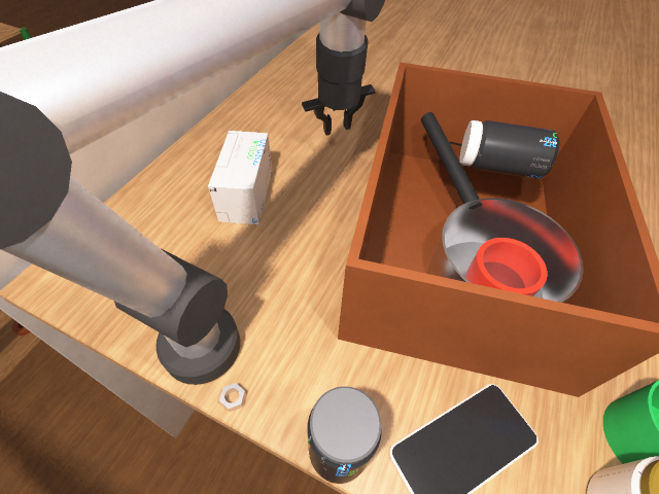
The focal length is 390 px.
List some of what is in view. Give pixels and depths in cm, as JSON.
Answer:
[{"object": "box", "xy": [241, 177], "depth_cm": 57.0}, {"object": "nut", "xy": [230, 390], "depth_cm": 45.5}, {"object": "jar", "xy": [510, 148], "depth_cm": 51.0}]

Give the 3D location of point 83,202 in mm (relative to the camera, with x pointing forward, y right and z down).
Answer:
(232, -147, -27)

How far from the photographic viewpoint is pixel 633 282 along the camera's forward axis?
39.9cm

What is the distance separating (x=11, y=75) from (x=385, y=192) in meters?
0.547

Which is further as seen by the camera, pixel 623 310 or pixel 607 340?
pixel 623 310

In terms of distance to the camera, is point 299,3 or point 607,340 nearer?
point 299,3

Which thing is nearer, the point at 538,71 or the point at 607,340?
the point at 607,340

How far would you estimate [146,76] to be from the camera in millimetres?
226

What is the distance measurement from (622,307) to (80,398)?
1547mm

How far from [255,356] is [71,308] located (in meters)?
0.262

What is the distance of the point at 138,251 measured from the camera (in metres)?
0.285

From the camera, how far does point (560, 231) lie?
50.5 cm

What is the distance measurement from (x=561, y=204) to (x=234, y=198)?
0.502 meters

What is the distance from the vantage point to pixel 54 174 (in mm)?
190

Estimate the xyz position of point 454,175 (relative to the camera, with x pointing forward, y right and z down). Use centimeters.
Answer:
(55.4, 17.9, -10.2)

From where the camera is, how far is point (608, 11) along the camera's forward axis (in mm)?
1167

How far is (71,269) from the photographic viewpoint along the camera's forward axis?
0.800ft

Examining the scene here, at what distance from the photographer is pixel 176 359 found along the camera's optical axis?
0.448 meters
